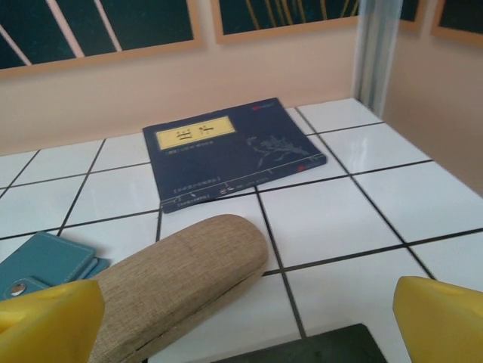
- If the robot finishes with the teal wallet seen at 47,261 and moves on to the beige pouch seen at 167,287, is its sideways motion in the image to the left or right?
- right
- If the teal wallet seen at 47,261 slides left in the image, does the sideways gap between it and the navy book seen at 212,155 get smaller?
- no
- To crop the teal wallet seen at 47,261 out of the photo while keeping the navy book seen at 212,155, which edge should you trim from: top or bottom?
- bottom
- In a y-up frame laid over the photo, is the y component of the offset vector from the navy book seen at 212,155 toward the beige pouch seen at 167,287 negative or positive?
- negative
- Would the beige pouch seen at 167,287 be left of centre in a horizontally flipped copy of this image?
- no
